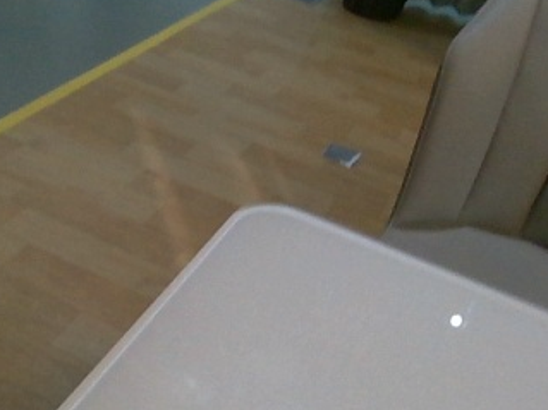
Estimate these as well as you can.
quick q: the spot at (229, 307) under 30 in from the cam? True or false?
true
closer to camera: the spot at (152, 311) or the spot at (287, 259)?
I'd say the spot at (152, 311).
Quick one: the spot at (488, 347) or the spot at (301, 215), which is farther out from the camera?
The spot at (301, 215) is further away.
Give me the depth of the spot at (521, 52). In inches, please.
I'd say 45.1 in.
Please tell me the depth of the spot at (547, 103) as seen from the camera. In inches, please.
It's about 46.4 in away.
